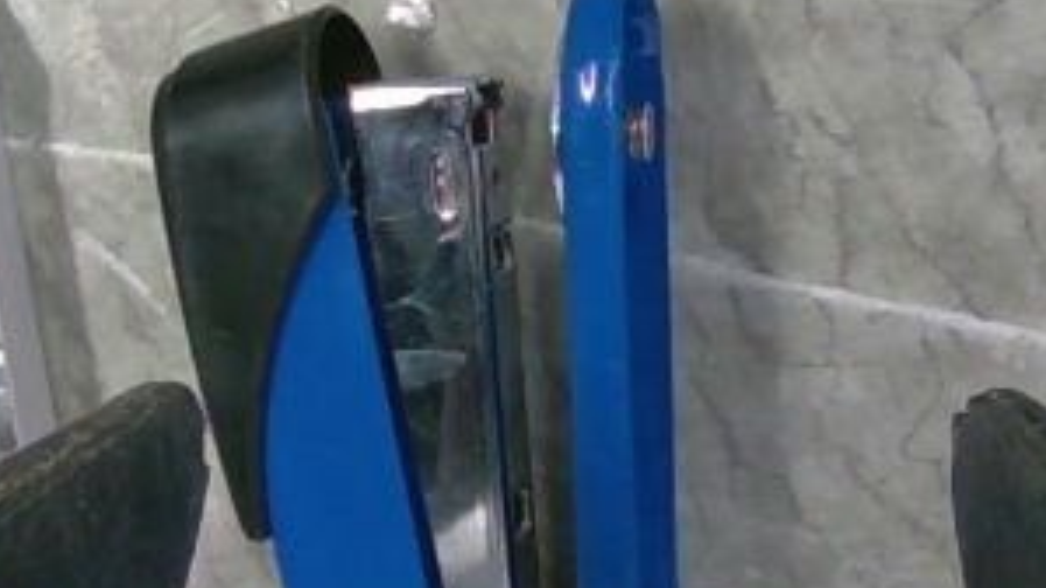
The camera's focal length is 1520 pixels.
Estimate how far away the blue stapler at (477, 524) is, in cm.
19.8
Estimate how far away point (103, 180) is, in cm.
21.9
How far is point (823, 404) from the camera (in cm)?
21.5
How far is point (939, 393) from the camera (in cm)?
21.3
